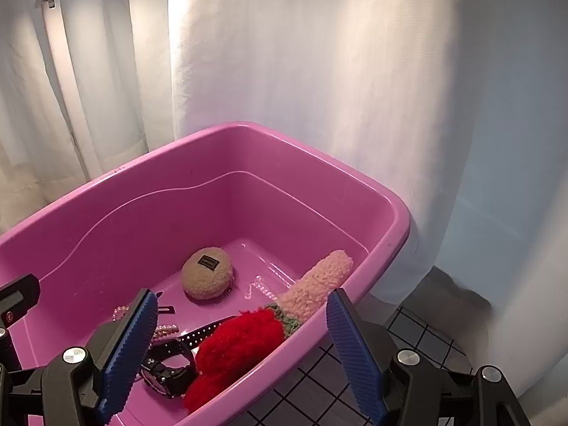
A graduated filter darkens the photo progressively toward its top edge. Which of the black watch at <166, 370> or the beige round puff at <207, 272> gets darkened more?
the beige round puff
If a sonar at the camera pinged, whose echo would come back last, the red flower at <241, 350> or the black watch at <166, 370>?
the black watch
